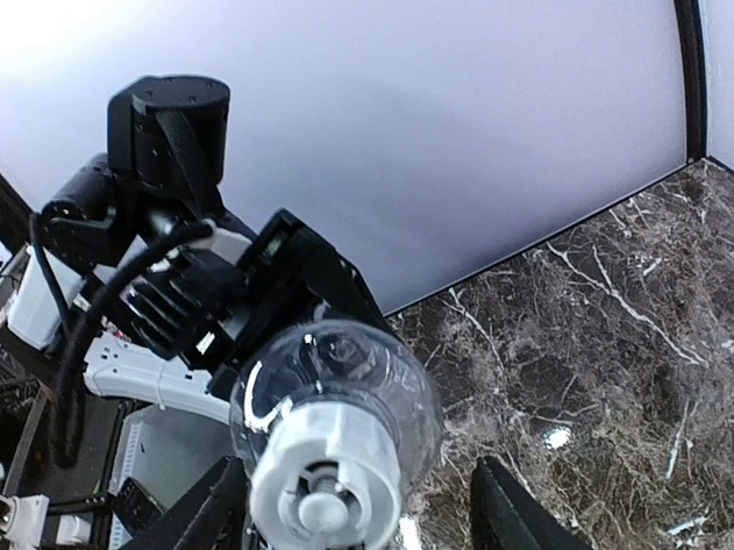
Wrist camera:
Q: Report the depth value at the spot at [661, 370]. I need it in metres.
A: 0.344m
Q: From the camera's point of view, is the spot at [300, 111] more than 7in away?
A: Yep
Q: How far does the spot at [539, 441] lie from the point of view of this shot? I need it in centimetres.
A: 36.8cm
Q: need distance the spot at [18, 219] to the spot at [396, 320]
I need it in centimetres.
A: 58.5cm
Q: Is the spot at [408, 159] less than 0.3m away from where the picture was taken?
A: Nope
